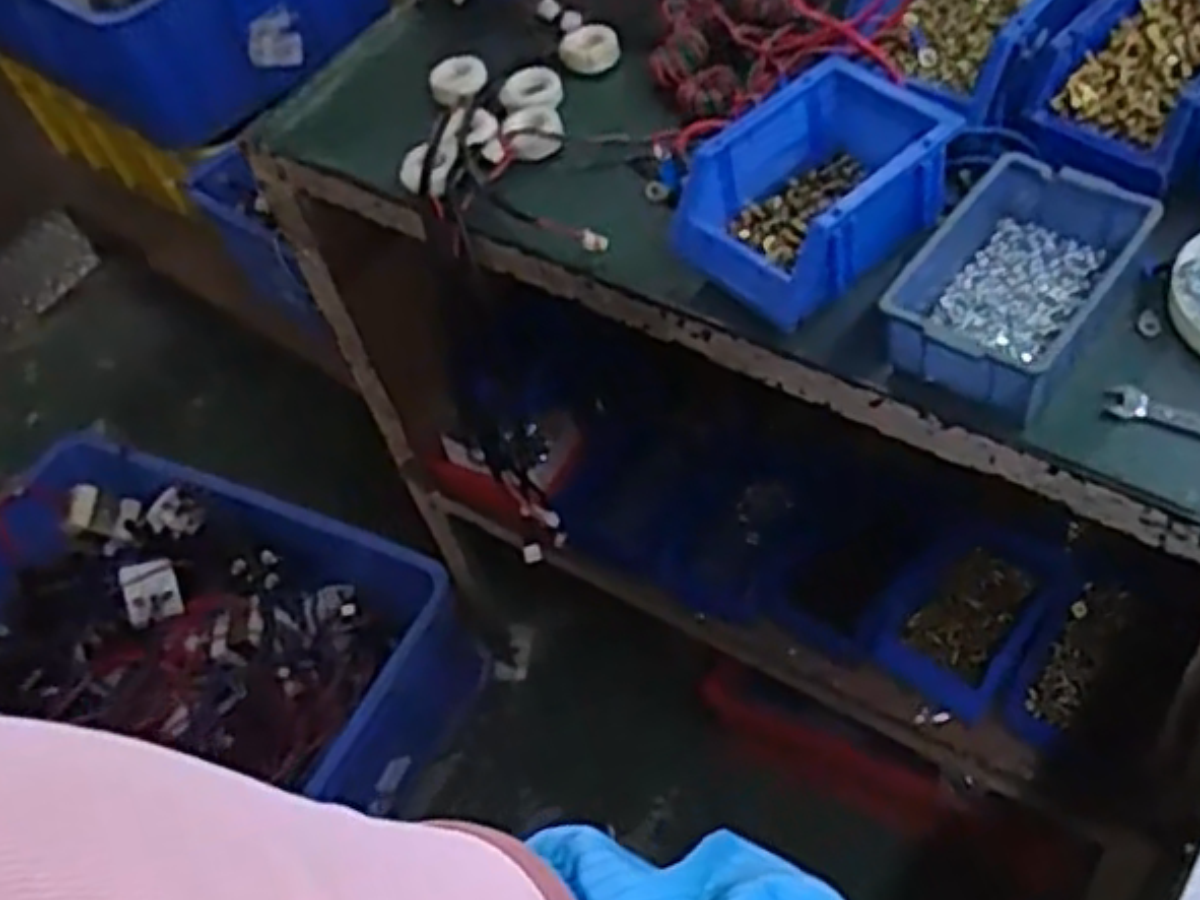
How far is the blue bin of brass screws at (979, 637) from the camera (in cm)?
100.8
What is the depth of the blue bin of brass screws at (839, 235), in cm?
72.3
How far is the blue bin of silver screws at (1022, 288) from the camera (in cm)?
67.8
